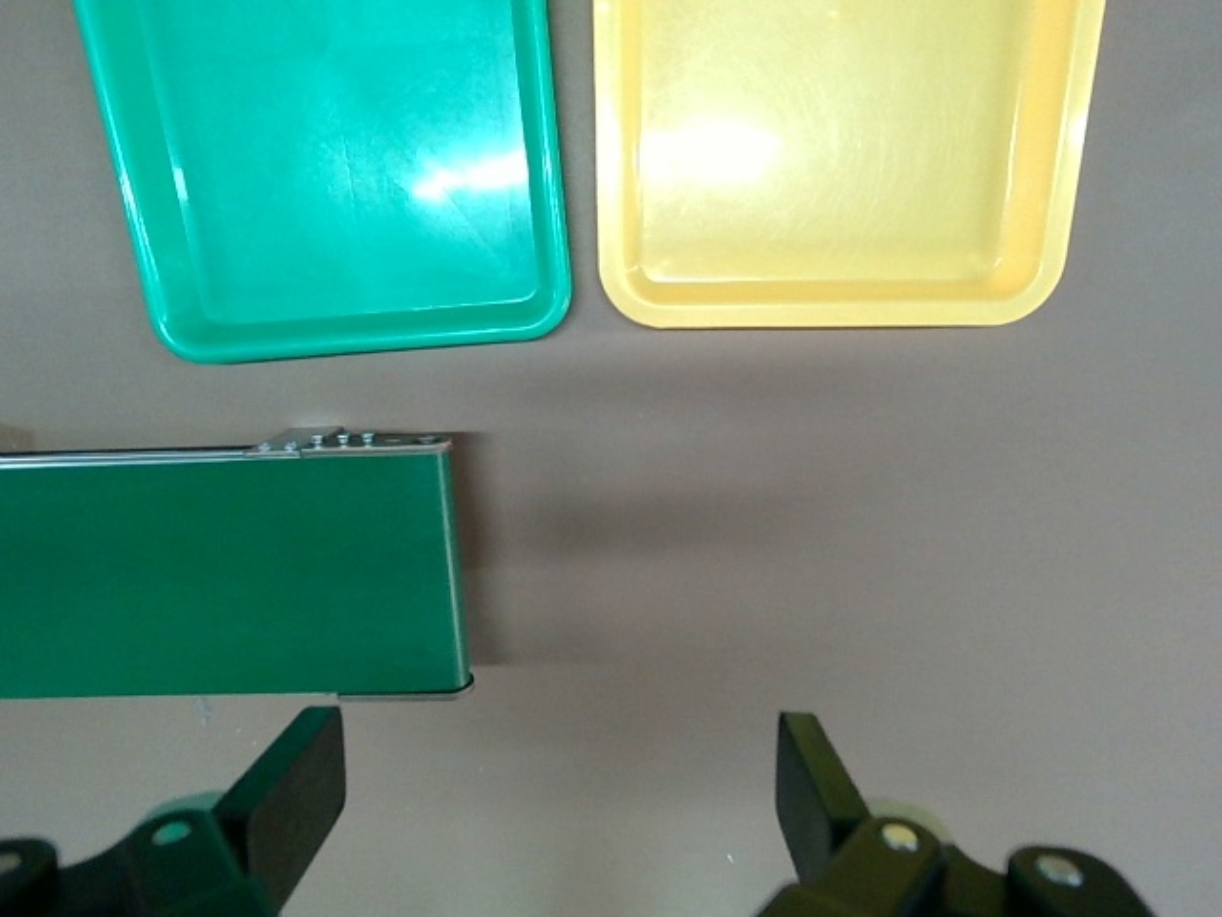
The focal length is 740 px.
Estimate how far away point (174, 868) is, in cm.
9.8
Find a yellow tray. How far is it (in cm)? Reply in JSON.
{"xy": [821, 163], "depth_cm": 42.8}
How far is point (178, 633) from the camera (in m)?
0.441
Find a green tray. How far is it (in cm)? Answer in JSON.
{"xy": [337, 167], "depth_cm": 43.5}
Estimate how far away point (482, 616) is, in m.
0.512
